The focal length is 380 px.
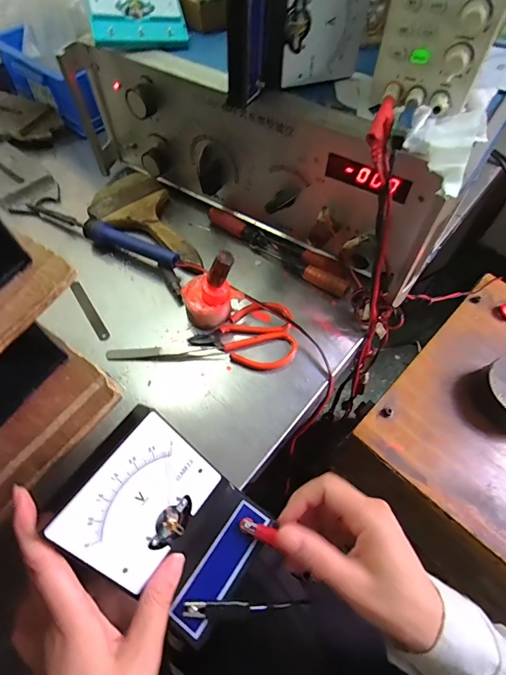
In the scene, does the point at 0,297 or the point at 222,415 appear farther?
the point at 222,415

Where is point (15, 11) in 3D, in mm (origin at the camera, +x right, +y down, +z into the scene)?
(-373, -512, 599)

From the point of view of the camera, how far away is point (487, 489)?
0.426m

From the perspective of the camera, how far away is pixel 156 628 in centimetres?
23.1

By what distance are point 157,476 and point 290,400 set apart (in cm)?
14.5

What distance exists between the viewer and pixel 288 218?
0.437m

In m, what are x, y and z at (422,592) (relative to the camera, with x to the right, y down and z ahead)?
(0.115, 0.173, 0.254)

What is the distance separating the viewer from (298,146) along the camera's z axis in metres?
0.362

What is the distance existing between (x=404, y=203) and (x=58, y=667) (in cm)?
41.2

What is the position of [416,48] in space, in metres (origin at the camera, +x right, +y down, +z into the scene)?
(0.124, -0.219, 0.289)

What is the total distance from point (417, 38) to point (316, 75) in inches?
4.04

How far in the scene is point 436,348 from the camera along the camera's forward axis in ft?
1.709

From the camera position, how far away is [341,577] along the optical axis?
0.248 metres

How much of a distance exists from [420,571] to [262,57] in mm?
421

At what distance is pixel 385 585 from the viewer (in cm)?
24.7

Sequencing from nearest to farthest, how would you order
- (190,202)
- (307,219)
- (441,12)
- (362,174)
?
(441,12) → (362,174) → (307,219) → (190,202)

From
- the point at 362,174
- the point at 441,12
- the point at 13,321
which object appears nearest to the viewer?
the point at 13,321

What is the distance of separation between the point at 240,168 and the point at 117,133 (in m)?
0.201

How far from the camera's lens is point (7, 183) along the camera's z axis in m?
0.508

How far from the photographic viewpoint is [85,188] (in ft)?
1.777

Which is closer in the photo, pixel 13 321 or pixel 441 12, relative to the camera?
pixel 13 321

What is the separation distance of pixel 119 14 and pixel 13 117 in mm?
280
